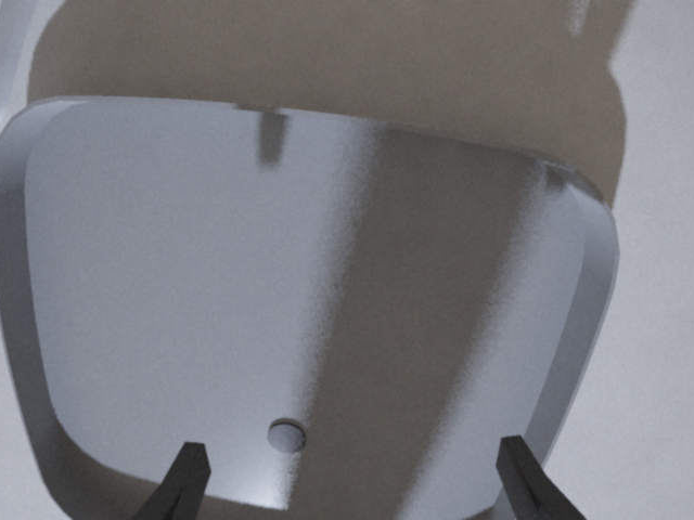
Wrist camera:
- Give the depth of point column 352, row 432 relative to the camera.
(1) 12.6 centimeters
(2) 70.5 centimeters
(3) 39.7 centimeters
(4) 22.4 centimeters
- (4)
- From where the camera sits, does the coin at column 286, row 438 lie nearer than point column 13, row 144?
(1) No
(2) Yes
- (1)
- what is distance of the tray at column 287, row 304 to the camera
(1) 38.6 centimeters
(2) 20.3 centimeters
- (2)
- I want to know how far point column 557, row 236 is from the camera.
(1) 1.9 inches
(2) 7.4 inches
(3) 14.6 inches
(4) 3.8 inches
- (2)
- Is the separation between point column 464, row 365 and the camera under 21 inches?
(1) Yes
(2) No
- (1)
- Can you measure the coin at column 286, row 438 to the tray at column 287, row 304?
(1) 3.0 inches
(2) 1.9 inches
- (1)
